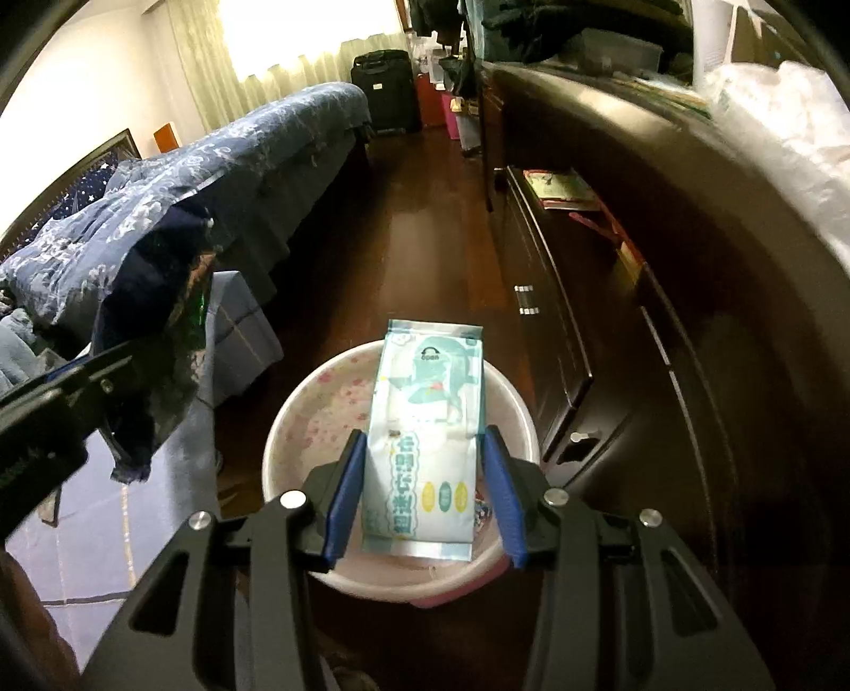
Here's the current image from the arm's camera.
Would you say the pale blue wet-wipe pack located at (x=426, y=423) is wider than 0.7 inches? Yes or no? -> Yes.
Guess how far the pale blue wet-wipe pack located at (x=426, y=423) is from the lens. Measure in inches. -> 4.6
